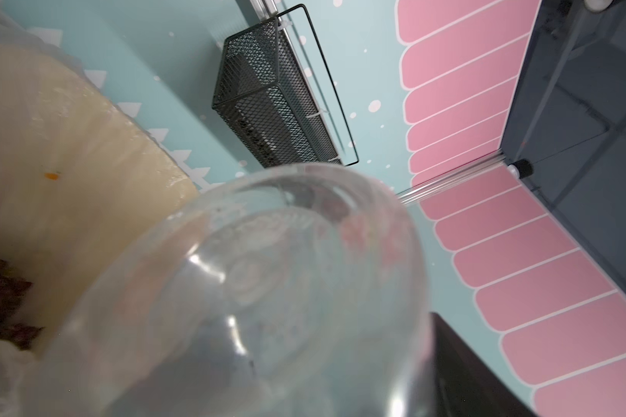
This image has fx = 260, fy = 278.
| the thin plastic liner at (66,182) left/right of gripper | Left. |
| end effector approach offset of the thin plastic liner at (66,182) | 165 millimetres. |
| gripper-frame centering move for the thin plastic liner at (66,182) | Left 258 millimetres, down 28 millimetres. |
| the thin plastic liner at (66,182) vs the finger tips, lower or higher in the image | Higher. |
